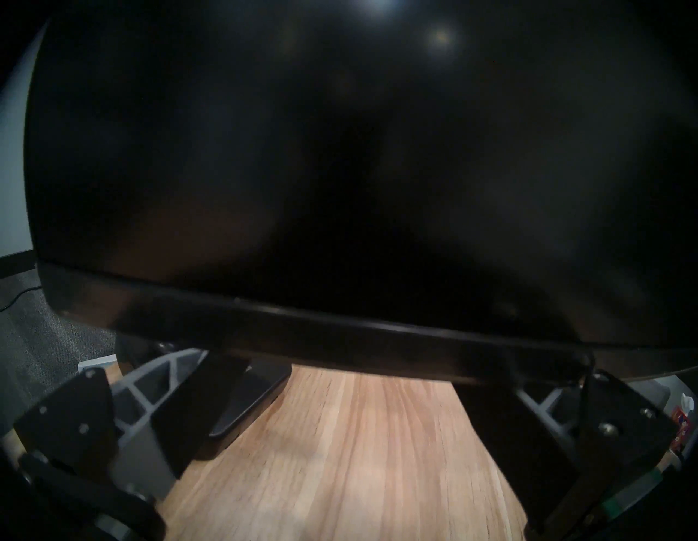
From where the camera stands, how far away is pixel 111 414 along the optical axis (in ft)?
0.150

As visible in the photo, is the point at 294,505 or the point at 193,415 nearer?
the point at 193,415

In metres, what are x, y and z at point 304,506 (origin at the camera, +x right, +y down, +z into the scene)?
(-0.025, 0.136, 0.131)

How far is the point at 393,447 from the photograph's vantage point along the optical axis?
0.201m

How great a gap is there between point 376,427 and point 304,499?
0.092 meters

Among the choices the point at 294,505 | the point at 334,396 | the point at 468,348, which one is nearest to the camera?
the point at 468,348

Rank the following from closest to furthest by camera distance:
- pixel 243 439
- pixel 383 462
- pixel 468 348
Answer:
pixel 468 348 → pixel 243 439 → pixel 383 462

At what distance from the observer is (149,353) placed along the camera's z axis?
145mm

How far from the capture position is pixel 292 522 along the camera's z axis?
120mm

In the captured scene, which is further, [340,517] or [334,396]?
[334,396]

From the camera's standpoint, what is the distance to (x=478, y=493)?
0.603 feet

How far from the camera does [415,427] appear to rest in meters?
0.232

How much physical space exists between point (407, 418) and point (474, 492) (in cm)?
8.4

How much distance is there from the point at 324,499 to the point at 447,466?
0.121 meters

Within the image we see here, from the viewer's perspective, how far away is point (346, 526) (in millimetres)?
129

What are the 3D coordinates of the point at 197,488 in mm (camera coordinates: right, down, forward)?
(-78, 114, 114)

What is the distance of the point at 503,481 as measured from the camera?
0.204 meters

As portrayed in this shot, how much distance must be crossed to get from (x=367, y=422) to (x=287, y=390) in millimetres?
73

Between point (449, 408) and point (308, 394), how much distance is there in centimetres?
17.0

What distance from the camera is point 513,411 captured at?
0.062m

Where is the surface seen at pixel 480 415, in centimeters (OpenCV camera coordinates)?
(4.1, 4.5, 7.5)

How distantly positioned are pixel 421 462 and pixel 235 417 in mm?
154

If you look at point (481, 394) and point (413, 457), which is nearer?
point (481, 394)
